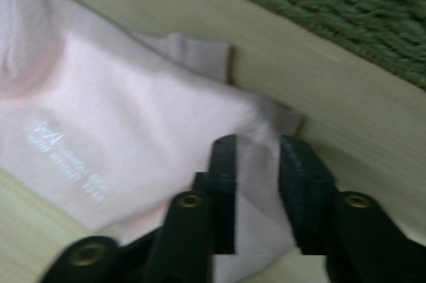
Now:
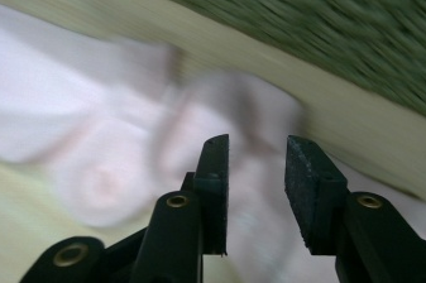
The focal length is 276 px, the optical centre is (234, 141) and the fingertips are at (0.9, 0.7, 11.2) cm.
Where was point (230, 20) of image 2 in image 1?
[286, 10]
